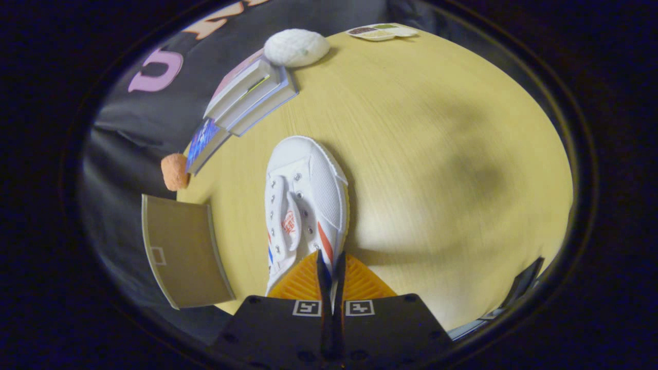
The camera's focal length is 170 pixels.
Q: How far off is the pale yellow wood-grain counter seen at (421, 128) from the white canvas shoe seen at (303, 200)?
[A] 0.078 meters
[B] 0.157 meters
A: B
Q: From where this photo was taken, how far away is the pale yellow wood-grain counter seen at (421, 128)?
[A] 0.676 meters
[B] 0.327 meters
[C] 0.158 meters
[D] 0.077 meters
A: C
Q: What's the depth of the white canvas shoe seen at (303, 200) in this frame?
[A] 0.489 meters
[B] 0.161 meters
[C] 0.281 meters
A: B
Q: From the camera's point of view, is the spot at pixel (287, 259) or the spot at pixel (251, 260) farther away?
[A] the spot at pixel (251, 260)
[B] the spot at pixel (287, 259)
A: A
Q: Estimate the distance between the camera and the spot at pixel (327, 212).
[A] 0.136 meters
[B] 0.066 meters
A: A
